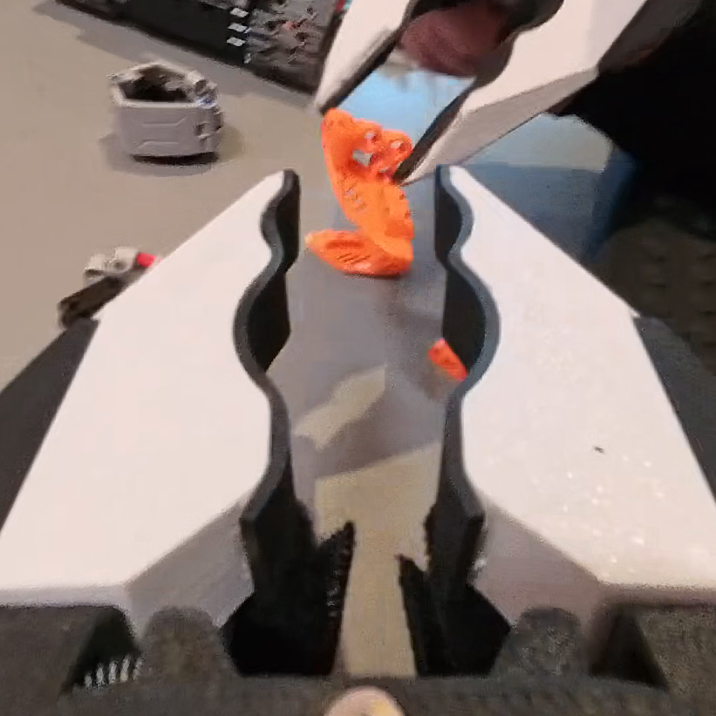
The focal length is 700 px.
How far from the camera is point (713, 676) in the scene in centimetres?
6.0

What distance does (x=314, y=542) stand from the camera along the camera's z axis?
21.5 cm

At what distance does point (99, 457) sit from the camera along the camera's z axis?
78 mm

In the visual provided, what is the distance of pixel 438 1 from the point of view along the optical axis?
0.582ft

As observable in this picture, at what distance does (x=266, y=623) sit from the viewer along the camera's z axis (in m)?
0.198

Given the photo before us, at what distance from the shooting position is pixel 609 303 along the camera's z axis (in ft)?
0.312
